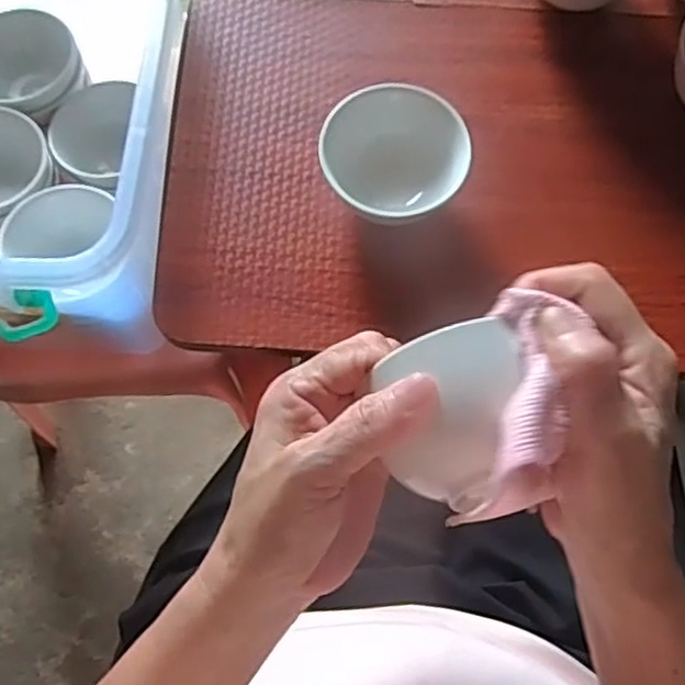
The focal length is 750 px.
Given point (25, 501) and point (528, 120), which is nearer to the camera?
point (528, 120)

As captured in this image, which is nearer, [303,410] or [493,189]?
[303,410]

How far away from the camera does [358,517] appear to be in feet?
1.05

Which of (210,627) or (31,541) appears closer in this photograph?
(210,627)

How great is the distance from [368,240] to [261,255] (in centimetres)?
7.6

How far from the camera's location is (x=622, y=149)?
553 millimetres

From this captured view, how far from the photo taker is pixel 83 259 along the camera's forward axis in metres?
0.46

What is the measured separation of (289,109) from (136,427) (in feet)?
1.98

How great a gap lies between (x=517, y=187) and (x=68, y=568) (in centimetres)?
76.0

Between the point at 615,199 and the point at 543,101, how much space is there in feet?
0.31

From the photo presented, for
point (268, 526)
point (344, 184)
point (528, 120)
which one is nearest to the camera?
point (268, 526)

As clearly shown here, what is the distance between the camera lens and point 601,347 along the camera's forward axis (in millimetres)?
266

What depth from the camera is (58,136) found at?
24.18 inches

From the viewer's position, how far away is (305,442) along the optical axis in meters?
0.28

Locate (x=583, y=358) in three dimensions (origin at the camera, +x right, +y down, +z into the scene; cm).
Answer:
(8.6, 0.6, 26.5)

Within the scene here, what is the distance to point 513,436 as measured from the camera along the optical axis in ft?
0.82

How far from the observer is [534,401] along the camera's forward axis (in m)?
0.26

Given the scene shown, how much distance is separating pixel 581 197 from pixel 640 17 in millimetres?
172

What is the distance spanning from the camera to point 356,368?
299mm

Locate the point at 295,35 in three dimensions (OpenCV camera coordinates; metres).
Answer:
(-0.036, -0.233, 0.591)

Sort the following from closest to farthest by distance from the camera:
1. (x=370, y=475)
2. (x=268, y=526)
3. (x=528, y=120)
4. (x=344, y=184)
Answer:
1. (x=268, y=526)
2. (x=370, y=475)
3. (x=344, y=184)
4. (x=528, y=120)

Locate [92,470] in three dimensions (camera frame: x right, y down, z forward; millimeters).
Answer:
(-342, 178, 1009)

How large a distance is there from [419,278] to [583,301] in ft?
0.81
